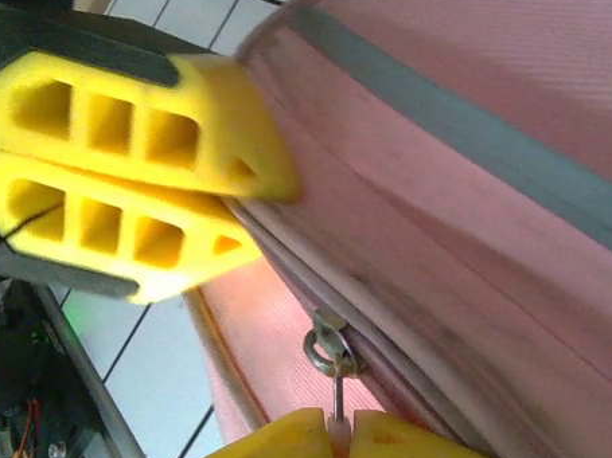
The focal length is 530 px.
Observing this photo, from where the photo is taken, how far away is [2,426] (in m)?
0.45

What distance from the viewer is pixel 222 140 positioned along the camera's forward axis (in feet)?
0.37

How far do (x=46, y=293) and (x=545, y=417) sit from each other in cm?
47.1

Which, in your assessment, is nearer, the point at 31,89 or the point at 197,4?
the point at 31,89

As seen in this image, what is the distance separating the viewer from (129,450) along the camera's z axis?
348mm

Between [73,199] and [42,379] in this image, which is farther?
[42,379]

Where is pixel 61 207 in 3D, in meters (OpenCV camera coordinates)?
(-0.055, -0.005, 0.122)

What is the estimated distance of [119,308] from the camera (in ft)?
1.31

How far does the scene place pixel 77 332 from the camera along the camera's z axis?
42.6cm

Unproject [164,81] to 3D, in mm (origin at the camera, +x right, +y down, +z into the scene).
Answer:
(-27, -29, 105)

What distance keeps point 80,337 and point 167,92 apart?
0.37 metres

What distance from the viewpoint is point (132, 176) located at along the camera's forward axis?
0.365 ft

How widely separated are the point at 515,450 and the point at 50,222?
102mm

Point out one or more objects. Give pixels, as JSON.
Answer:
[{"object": "metal slider ring", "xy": [328, 349]}]

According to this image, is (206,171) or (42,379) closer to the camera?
(206,171)

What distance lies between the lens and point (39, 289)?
475 millimetres

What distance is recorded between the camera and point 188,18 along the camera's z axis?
1.498ft

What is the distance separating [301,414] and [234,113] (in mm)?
62
